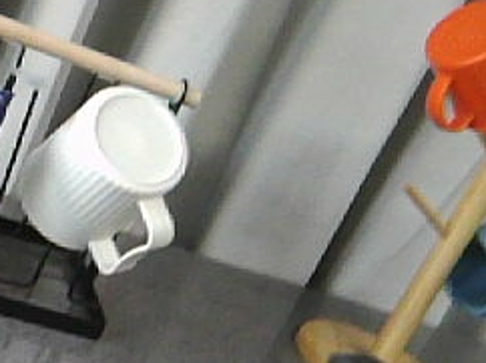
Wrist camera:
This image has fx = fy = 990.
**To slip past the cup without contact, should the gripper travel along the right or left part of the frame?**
right

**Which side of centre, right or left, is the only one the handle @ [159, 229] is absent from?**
right

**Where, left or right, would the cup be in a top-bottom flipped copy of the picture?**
left

